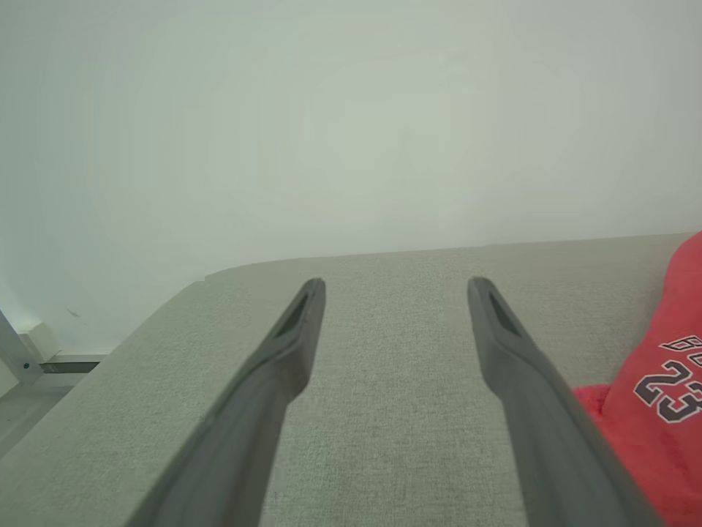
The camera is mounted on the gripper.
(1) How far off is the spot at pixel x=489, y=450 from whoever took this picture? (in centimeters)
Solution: 21 cm
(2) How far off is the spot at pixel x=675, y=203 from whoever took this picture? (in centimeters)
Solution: 56 cm
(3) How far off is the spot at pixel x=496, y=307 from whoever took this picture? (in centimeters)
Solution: 9 cm
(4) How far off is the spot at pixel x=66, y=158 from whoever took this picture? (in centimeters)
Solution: 72 cm
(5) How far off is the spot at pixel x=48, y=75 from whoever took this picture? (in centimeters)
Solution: 66 cm
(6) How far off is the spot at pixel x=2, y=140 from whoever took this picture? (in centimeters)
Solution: 73 cm
